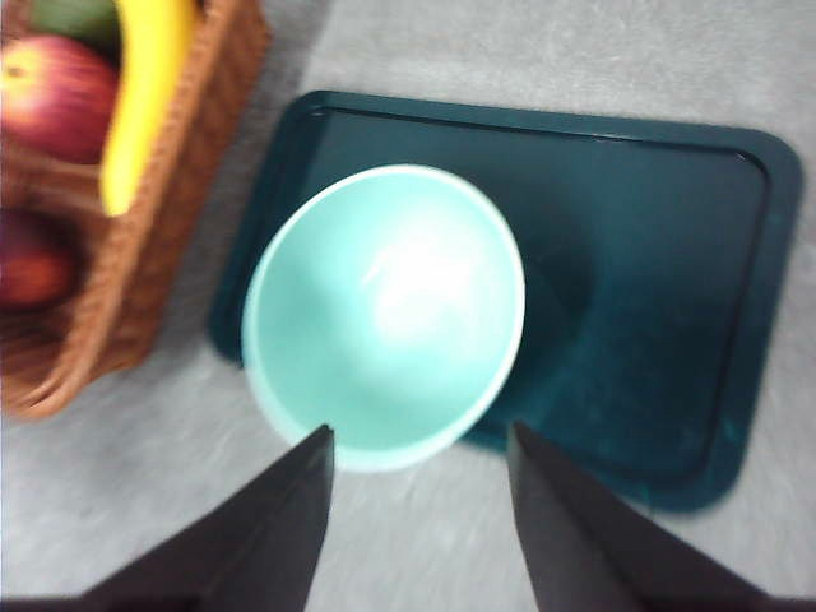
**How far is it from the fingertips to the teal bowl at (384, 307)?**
164 millimeters.

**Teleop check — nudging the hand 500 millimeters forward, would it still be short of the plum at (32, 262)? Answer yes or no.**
No.

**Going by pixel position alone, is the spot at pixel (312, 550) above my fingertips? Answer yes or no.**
No.

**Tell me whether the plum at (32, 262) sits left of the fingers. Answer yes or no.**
Yes.

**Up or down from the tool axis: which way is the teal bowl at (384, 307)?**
Down.

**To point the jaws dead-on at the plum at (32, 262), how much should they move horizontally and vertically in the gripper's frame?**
217 millimeters to the left; 23 millimeters down.

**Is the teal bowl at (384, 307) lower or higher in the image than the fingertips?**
Higher.

